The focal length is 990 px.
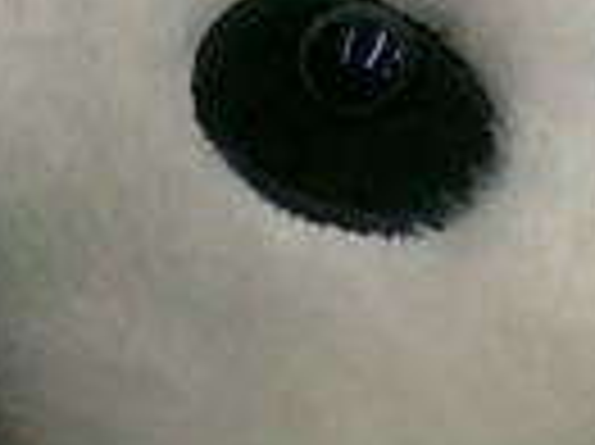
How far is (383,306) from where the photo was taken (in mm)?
83

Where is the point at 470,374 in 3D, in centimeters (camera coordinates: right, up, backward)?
(1.4, -1.3, -8.2)

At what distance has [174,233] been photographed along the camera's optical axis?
0.281ft

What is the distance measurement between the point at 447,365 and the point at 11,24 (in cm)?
4.9

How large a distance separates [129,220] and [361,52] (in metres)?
0.03

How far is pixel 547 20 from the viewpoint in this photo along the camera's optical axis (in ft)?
0.26

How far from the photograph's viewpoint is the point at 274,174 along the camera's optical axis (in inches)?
3.32

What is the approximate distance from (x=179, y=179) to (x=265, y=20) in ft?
0.05

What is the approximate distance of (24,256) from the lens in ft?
0.30

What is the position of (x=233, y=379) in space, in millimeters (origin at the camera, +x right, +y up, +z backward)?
(-6, -14, -86)

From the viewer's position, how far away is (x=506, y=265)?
8.1cm

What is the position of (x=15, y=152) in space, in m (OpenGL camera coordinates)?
(-0.025, 0.006, -0.089)

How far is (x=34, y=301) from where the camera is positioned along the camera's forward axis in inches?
3.57

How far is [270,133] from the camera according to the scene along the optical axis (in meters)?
0.08

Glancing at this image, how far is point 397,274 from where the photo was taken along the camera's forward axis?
0.08m

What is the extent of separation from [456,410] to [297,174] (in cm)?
2.4

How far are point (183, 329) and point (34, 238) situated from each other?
16 millimetres
